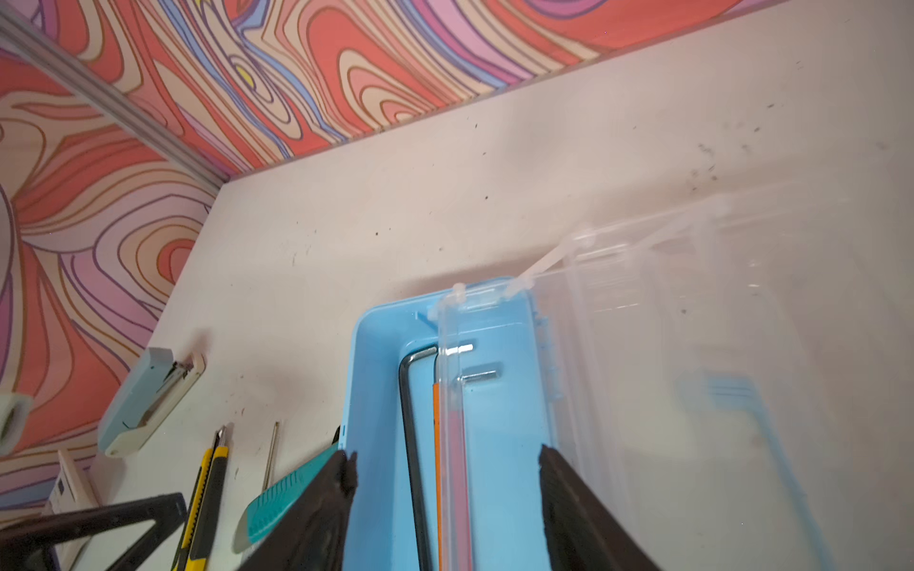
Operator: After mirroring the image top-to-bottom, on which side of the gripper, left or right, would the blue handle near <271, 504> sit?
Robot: Left
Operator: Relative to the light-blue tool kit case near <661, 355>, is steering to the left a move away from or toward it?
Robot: Away from
